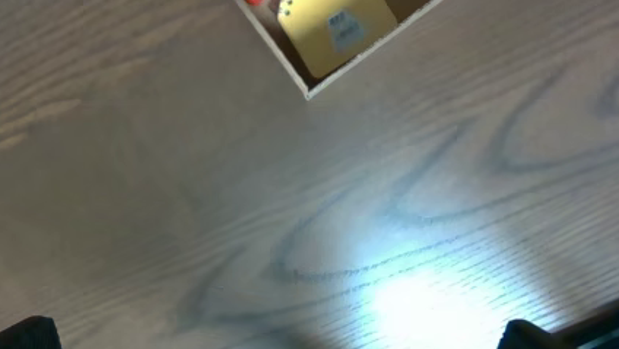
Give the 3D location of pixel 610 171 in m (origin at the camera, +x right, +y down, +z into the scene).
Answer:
(0.248, -0.002, 0.409)

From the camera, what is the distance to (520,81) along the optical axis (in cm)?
40.1

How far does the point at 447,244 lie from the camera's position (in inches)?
16.42

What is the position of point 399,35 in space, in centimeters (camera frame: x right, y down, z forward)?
(7.3, -11.4, 39.7)

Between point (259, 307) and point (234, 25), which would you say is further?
point (259, 307)

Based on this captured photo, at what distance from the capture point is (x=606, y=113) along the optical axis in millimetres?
404

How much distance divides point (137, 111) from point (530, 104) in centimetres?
33.1

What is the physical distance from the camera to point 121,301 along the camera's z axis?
0.43m

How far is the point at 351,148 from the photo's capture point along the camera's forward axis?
408 mm

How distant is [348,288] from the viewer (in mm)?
422

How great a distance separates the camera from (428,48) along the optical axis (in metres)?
0.40

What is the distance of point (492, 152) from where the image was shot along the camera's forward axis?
16.05 inches

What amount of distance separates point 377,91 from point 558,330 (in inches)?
10.25

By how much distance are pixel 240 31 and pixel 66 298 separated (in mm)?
293

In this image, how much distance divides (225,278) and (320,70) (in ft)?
0.66

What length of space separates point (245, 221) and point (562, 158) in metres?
0.27

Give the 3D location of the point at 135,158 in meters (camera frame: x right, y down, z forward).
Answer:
(-0.155, -0.014, 0.410)

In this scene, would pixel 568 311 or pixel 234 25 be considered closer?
pixel 234 25

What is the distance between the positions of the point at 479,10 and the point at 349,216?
199 millimetres

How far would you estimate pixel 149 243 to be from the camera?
1.375 ft
